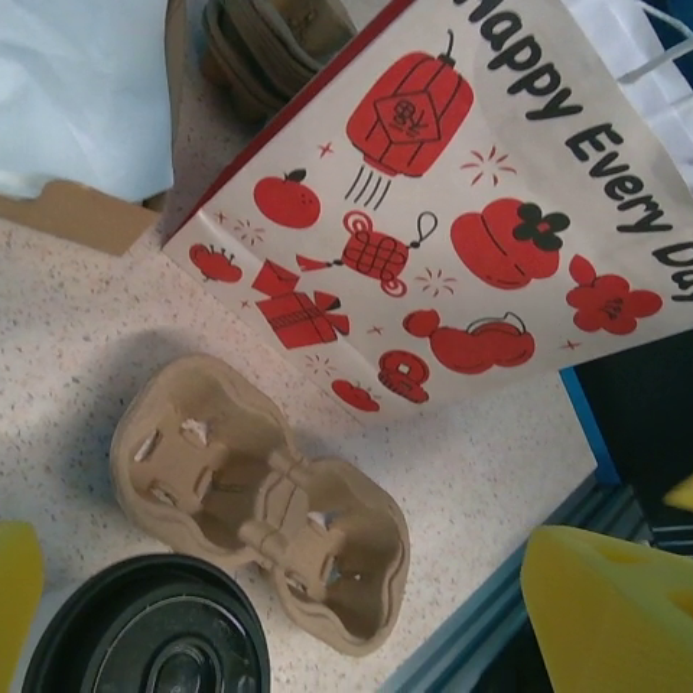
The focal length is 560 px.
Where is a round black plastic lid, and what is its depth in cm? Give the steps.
Pixel: (162, 624)
Opposite edges: (49, 623), (259, 623)
Size in pixels = 259 - 49 = 210 px
Physical size: about 7.2 cm
Distance from the camera = focal length * physical size / size in pixels = 560 * 7.2 / 210 = 19.2 cm
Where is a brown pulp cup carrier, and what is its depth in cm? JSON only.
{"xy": [212, 477], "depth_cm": 34.9}
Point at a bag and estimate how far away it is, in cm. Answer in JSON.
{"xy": [461, 220], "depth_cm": 28.1}
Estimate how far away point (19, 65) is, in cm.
31.7
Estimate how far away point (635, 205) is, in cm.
24.0
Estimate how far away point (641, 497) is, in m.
0.702
